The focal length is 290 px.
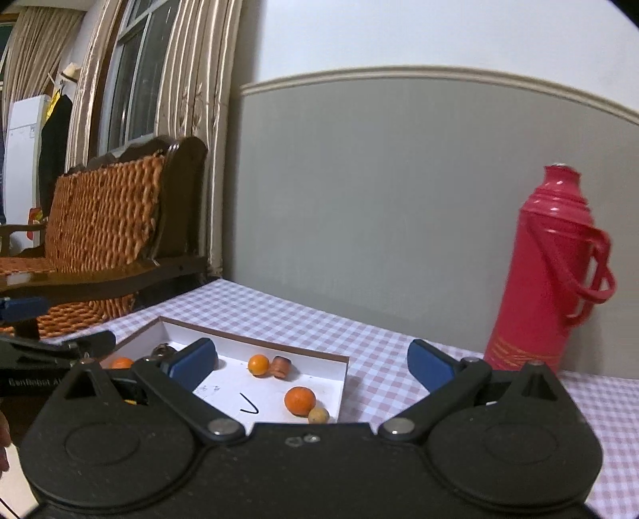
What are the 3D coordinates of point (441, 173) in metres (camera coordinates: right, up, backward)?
(0.258, 0.191, -0.528)

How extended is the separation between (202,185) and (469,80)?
72.4cm

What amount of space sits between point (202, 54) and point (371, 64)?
52.9 centimetres

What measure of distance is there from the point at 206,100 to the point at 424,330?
0.84 metres

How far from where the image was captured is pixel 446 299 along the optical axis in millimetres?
570

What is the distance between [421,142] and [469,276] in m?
0.29

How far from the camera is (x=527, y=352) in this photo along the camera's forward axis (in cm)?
36.5

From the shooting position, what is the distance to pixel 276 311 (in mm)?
661

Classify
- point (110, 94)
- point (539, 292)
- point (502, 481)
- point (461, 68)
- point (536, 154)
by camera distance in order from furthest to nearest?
point (110, 94), point (461, 68), point (536, 154), point (539, 292), point (502, 481)

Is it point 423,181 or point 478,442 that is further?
point 423,181

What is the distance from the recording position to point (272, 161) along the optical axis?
728 mm

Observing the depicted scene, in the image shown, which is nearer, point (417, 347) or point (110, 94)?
point (417, 347)

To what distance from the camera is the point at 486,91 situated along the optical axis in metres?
0.44

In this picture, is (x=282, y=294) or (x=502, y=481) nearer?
(x=502, y=481)

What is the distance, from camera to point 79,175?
1.15m

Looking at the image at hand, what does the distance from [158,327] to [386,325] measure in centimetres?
47.5

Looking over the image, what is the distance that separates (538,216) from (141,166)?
38.33 inches

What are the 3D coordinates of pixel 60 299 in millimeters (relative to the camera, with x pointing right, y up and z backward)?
(-500, -59, -435)

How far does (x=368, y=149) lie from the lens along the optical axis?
59.5 cm

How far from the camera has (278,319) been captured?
621 millimetres

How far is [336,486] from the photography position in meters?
0.04

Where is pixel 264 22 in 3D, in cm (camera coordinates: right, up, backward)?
(-14.5, 76.9, -67.8)

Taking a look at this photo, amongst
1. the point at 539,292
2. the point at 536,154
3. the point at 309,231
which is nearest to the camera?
the point at 539,292
